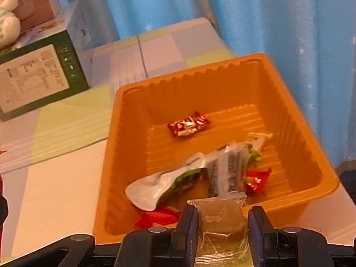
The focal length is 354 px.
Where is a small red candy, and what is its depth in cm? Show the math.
Location: (189, 123)
Endpoints: (172, 132), (206, 117)
Size in pixels = sqrt((206 - 172)^2 + (132 - 117)^2) = 37 px
Actual size ≈ 5.2 cm
Distance = focal length * actual size / size in pixels = 354 * 5.2 / 37 = 49.8 cm
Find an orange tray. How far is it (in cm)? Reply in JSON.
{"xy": [299, 130], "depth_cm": 34.8}
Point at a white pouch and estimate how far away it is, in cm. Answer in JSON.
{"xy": [163, 186], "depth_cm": 35.5}
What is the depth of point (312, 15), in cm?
86.8
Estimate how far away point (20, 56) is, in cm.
56.9
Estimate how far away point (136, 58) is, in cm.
71.9
